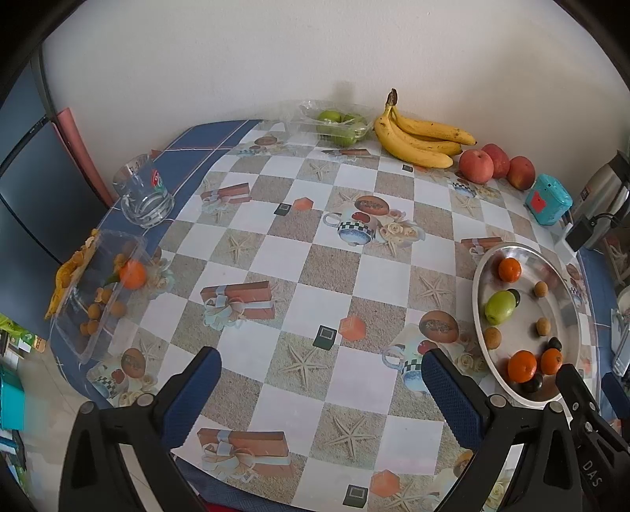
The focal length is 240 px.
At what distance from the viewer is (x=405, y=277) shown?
288mm

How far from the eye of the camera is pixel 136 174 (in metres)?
0.269

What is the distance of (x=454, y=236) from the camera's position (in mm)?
319

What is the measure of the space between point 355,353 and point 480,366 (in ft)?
0.512

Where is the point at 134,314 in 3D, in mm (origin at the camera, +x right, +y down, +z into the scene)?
(-267, 53, 272)

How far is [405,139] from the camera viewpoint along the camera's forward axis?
1.326 feet

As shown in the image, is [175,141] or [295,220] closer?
[295,220]

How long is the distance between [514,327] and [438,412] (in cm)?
16.3

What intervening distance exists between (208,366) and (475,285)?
0.911ft

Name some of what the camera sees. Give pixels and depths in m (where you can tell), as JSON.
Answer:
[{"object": "clear box", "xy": [99, 292]}, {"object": "glass mug", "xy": [142, 195]}, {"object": "tray", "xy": [525, 312], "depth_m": 0.253}]

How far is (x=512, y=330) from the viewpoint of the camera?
24.2cm

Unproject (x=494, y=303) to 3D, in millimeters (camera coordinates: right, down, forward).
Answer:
(211, 32, 235)

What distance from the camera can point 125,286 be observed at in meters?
0.267

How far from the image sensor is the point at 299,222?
33.8 centimetres

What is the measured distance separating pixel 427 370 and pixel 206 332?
24.6cm

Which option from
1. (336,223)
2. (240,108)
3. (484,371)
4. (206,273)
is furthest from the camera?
(240,108)

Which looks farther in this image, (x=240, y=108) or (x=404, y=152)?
(x=240, y=108)

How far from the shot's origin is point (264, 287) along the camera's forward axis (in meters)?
0.288
